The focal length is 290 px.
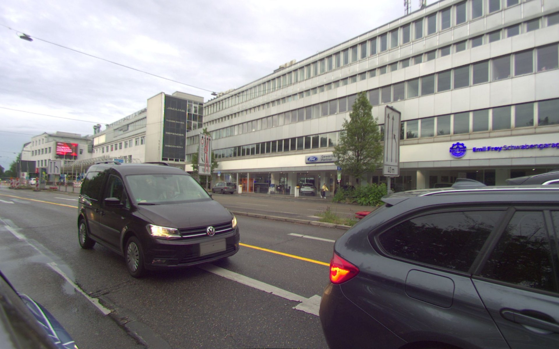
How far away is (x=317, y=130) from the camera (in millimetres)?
33099

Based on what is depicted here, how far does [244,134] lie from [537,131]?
34497mm

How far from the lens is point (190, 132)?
197ft

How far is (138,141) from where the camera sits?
226 feet

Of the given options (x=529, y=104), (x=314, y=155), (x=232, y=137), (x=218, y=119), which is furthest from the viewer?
(x=218, y=119)

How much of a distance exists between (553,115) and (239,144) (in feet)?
118

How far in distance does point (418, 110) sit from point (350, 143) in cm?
633

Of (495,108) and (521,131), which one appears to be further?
(495,108)

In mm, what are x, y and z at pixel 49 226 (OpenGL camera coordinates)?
(-7113, -1623, -9176)

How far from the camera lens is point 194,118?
6340 cm

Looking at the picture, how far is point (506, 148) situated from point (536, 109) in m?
5.73

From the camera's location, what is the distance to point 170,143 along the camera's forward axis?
60.0m

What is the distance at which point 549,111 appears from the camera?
22.8 meters

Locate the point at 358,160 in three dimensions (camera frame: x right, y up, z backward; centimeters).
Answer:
(732, 106, -2542)

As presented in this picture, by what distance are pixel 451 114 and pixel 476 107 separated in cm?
175

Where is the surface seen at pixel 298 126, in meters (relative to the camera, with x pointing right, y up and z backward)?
(2.84, 5.63, -35.62)

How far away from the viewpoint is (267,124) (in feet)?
135

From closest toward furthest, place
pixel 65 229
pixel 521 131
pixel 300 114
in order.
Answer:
pixel 65 229 → pixel 521 131 → pixel 300 114

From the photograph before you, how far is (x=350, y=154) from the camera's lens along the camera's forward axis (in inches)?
1166

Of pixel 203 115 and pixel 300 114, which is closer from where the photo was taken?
pixel 300 114

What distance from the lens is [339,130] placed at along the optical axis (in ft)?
101

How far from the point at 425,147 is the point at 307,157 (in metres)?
13.2

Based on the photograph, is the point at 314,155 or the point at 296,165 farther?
the point at 296,165
